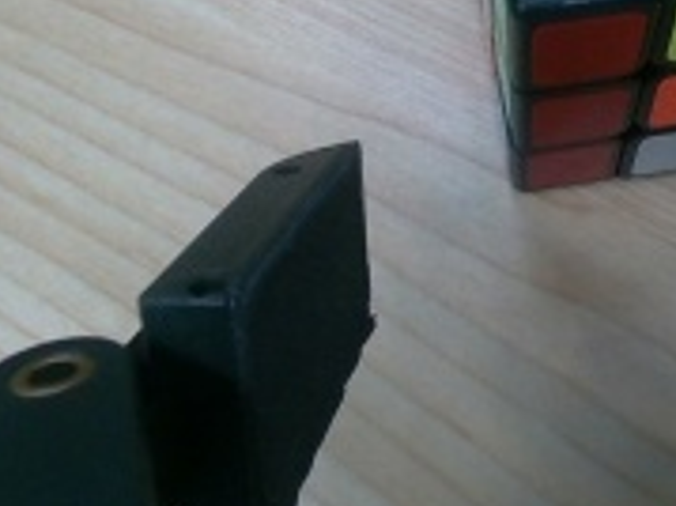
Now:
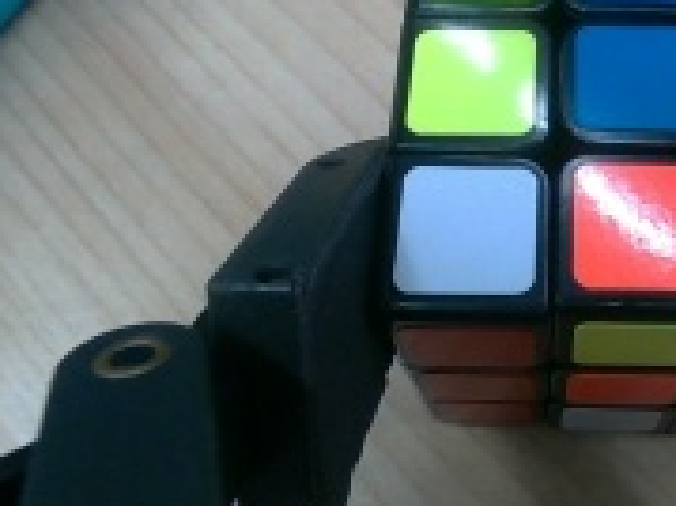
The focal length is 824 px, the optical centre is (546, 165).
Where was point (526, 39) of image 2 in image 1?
moved
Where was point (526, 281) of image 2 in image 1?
moved
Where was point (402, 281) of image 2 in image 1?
moved
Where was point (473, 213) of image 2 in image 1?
moved
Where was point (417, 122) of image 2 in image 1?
moved
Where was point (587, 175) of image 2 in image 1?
moved
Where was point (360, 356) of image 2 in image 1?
on the gripper
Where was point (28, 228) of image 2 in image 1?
out of view
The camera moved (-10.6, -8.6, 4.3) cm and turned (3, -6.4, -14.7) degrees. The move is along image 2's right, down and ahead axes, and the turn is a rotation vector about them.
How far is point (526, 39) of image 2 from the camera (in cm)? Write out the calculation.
Match in image 1: it moved, so can't triangulate
Estimated depth ≈ 8.6 cm
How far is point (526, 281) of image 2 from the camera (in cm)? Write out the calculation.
Match in image 1: it moved, so can't triangulate
Estimated depth ≈ 7.5 cm
